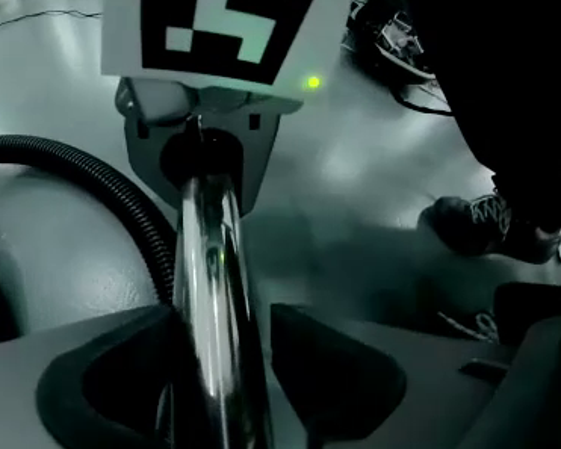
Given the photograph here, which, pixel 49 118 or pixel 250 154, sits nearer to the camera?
pixel 250 154

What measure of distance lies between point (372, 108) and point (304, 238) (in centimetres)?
41.5

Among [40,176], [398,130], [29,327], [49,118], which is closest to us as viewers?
[29,327]

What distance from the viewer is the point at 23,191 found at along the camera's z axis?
0.17m

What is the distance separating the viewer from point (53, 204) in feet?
0.58

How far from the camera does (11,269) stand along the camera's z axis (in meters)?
0.13

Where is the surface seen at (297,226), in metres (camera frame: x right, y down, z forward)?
(0.020, 0.002, 0.281)

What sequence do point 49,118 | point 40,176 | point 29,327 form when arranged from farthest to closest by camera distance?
point 49,118, point 40,176, point 29,327

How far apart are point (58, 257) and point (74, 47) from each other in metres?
0.55

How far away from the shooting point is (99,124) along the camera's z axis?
0.24m

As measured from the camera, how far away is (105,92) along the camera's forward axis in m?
0.27

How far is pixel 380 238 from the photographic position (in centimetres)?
32.1

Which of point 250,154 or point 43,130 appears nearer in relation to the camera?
point 250,154

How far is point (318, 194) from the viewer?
0.32m

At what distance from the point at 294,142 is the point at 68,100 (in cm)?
39.0

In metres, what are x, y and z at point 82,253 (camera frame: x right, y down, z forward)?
(-0.193, 0.035, 0.174)

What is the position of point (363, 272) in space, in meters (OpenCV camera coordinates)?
(0.102, 0.059, 0.286)

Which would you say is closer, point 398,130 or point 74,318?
point 74,318

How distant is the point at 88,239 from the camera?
182 mm

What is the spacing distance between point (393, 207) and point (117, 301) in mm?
385

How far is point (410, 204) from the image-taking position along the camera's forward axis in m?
0.38

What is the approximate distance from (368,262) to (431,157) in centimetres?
36.3

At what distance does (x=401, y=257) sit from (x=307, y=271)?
0.494 ft
